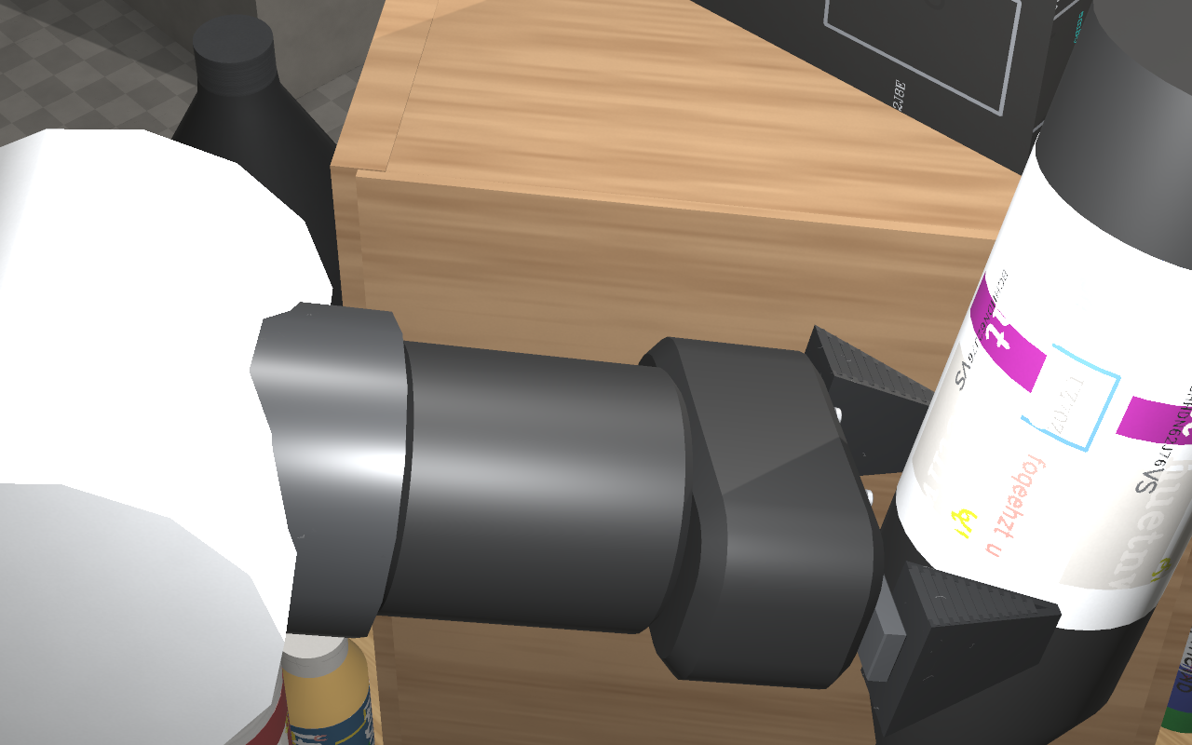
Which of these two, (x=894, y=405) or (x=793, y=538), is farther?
(x=894, y=405)

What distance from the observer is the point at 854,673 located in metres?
0.884

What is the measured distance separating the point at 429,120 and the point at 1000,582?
0.872 ft

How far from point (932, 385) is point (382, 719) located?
30.4 cm

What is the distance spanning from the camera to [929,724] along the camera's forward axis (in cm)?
63.2

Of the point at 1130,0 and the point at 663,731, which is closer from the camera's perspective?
the point at 1130,0

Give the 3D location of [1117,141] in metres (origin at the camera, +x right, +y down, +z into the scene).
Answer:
(0.119, -0.053, 0.533)

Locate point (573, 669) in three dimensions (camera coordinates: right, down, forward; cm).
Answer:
(-0.9, 11.6, 90.6)

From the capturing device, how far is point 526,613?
1.888 ft

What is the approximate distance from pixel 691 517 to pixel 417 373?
7.6 centimetres

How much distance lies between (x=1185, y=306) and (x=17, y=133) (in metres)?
2.325

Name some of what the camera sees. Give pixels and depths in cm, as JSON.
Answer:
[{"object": "bottle", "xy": [327, 691], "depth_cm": 95.2}]

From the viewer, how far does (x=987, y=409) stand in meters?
0.581

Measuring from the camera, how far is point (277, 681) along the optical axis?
2.787 ft

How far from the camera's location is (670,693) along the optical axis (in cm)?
90.8

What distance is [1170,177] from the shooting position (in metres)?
0.527

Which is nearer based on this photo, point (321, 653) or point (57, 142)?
point (57, 142)

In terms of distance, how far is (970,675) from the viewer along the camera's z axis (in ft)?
1.912
